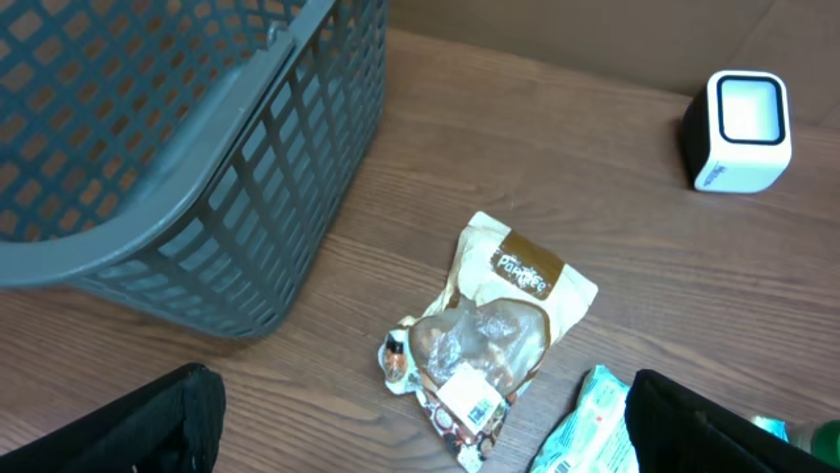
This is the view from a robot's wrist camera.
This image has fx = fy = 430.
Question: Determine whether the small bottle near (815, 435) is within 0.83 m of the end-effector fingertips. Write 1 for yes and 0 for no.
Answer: 1

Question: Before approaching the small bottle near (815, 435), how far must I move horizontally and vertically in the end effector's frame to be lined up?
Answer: right: 0.302 m, down: 0.206 m

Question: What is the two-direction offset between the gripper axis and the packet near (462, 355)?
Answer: right: 0.037 m, down: 0.194 m

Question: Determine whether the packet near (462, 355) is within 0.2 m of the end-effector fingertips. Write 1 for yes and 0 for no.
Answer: 0

